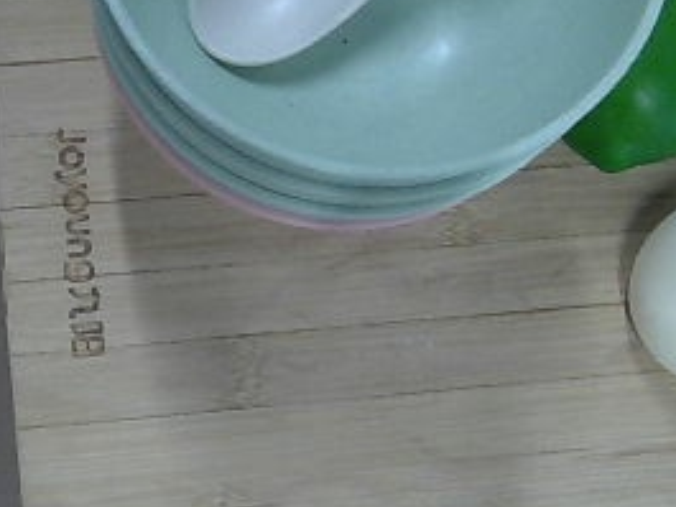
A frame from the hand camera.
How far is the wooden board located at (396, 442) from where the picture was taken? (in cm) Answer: 36.7 cm from the camera.
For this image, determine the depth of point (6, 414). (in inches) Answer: 14.0 in.
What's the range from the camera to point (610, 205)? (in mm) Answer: Roughly 389 mm from the viewpoint.
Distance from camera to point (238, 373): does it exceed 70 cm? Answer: No
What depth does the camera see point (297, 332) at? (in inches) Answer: About 14.4 in from the camera.
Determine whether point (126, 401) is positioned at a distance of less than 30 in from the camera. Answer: Yes
